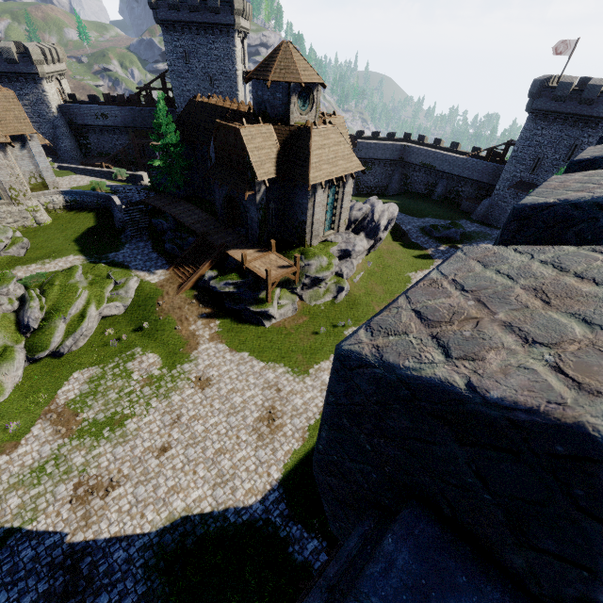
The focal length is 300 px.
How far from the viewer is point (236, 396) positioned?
1967 centimetres

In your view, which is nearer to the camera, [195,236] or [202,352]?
[202,352]

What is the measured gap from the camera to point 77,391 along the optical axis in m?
19.3

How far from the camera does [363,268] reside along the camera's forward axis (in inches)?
1174

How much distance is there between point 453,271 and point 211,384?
20.6 metres

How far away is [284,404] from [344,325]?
894 cm

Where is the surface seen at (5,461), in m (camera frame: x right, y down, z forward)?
(-15.67, 8.45, 15.95)

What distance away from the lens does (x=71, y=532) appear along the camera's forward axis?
1381cm

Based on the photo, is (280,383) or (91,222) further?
(91,222)

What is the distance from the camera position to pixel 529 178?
3912cm

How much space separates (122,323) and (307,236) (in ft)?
54.2

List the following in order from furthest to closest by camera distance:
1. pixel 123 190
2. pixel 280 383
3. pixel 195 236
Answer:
pixel 123 190 → pixel 195 236 → pixel 280 383

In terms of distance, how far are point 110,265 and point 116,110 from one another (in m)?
35.0

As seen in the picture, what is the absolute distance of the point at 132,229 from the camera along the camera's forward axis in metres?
30.9

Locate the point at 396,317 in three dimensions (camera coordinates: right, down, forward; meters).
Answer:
(0.42, 0.07, 1.34)

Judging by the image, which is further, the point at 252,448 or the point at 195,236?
the point at 195,236

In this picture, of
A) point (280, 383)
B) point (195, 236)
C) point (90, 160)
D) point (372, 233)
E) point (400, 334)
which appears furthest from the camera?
point (90, 160)

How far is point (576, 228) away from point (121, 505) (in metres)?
19.6

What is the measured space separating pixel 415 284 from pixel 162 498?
18332 mm

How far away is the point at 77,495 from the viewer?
1495 cm

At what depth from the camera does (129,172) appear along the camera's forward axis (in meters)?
40.2

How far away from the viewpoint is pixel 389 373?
1.07 m

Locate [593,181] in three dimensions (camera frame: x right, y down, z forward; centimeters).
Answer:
(266, -110, 275)
